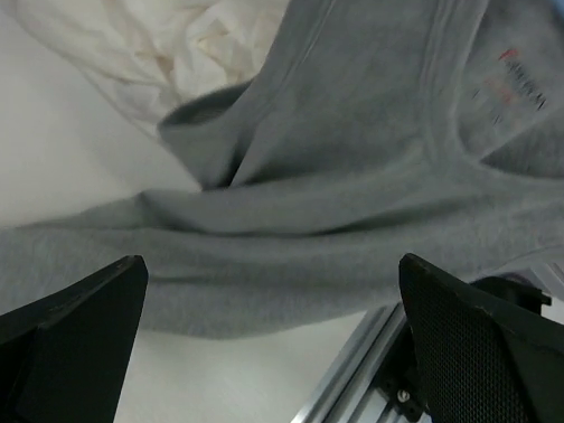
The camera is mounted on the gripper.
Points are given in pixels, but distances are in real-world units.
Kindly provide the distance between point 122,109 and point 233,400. 31.8 centimeters
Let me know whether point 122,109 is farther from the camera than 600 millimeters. no
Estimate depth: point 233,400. 41.5 centimeters
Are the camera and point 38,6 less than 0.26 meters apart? no
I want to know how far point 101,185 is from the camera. 42.3 centimeters
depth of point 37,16 42.9 centimeters
